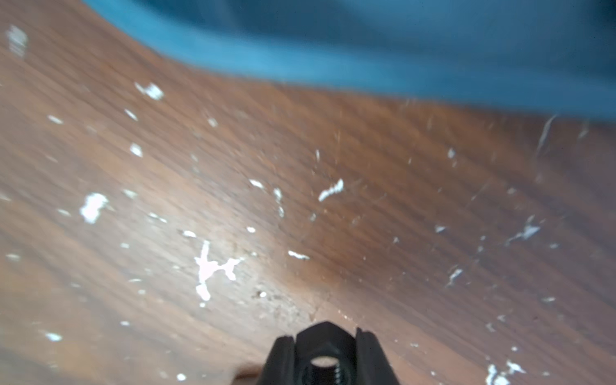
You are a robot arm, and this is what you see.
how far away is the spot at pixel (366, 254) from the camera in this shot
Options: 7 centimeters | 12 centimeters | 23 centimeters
12 centimeters
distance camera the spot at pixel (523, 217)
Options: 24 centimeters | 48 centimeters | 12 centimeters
12 centimeters
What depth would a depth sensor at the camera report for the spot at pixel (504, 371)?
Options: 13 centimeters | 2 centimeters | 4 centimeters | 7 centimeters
13 centimeters
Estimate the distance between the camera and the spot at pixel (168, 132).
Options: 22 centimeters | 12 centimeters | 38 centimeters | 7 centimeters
12 centimeters
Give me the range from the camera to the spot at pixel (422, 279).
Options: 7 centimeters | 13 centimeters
13 centimeters
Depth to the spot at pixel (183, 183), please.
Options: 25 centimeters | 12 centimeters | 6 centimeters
12 centimeters
